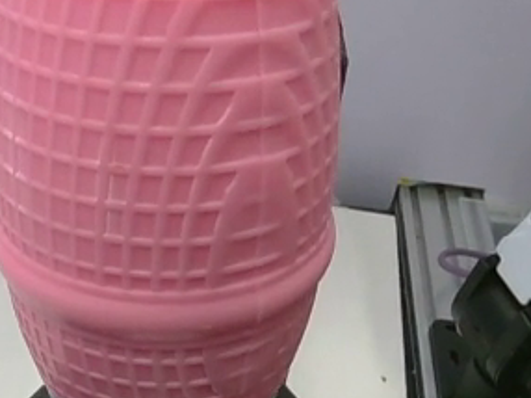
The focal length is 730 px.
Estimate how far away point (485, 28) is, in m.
0.659
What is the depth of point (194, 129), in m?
0.071
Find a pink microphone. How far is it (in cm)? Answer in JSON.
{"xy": [166, 71], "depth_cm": 6.8}
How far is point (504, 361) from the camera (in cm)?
46.4
